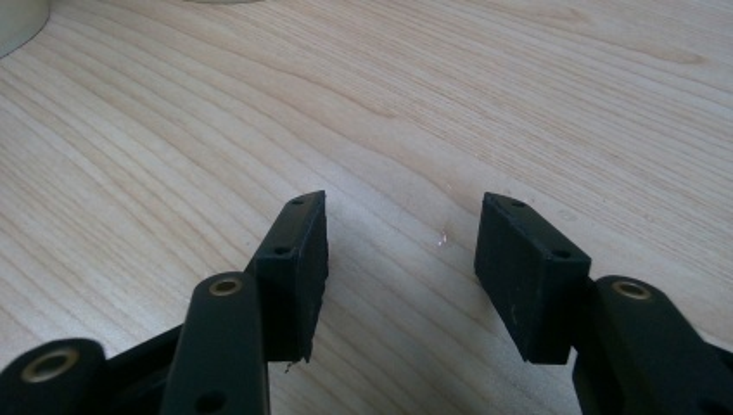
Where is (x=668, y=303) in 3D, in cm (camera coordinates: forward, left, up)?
(6.2, -5.0, -1.6)

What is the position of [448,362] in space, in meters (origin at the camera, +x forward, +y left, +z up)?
(0.097, -0.021, -0.040)

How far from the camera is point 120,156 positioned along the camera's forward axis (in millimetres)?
129

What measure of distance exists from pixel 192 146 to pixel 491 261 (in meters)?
0.105

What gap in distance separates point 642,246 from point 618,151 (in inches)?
1.39

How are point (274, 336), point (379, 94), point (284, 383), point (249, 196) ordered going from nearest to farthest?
point (274, 336), point (284, 383), point (249, 196), point (379, 94)

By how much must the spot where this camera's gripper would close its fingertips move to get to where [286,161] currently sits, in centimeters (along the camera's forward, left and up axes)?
(1.5, 3.6, 2.2)

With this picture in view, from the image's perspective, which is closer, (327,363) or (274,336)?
(274,336)

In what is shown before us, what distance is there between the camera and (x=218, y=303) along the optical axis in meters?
0.061

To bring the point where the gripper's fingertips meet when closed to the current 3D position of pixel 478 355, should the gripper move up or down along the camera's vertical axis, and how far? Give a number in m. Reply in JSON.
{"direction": "down", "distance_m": 0.032}

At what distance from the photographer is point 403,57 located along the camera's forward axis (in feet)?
0.494

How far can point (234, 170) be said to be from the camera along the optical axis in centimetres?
12.6

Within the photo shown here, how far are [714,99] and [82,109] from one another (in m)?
0.236

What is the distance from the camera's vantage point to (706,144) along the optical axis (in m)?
0.130

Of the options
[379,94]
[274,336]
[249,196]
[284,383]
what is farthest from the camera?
[379,94]

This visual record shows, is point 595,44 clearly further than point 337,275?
Yes

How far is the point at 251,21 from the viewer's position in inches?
6.38

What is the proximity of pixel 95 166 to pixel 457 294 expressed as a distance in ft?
0.411

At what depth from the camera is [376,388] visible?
0.095m

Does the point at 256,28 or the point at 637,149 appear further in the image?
the point at 256,28

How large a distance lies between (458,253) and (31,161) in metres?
0.146

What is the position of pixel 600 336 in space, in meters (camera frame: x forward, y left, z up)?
(0.060, -0.038, -0.021)

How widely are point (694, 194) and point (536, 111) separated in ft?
0.183

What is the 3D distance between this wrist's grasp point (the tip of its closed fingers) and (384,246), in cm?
0.6

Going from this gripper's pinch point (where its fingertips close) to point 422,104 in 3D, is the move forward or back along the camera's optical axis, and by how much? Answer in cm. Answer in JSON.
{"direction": "forward", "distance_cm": 2.6}

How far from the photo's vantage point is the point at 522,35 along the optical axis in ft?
0.514

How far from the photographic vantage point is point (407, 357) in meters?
0.098
